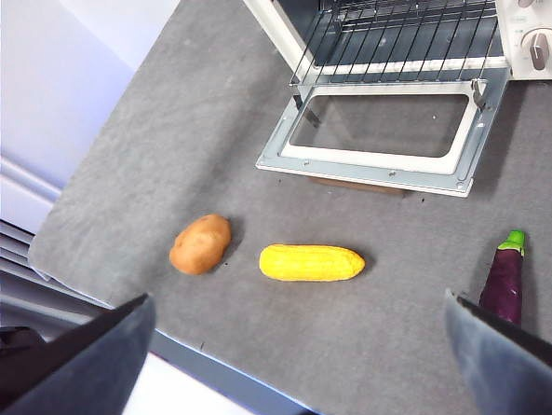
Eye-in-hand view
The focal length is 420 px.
> How far sideways must you move the gripper to be aligned with the orange-brown rounded vegetable seen at [197, 249]?
A. right by 14.1 cm B. left by 14.1 cm
B
> Looking at the image, is the yellow corn cob seen at [286, 263] situated on the gripper's left or right?
A. right B. left
B
> Which way should I jog the tool to line it up with the purple eggplant seen at [501, 294], left or right?
A. right B. left
A
> How far forward along the gripper's axis does the yellow corn cob seen at [286, 263] sit relative to the gripper's fingertips?
A. 32.0 cm B. 15.0 cm C. 68.2 cm D. 7.0 cm
A
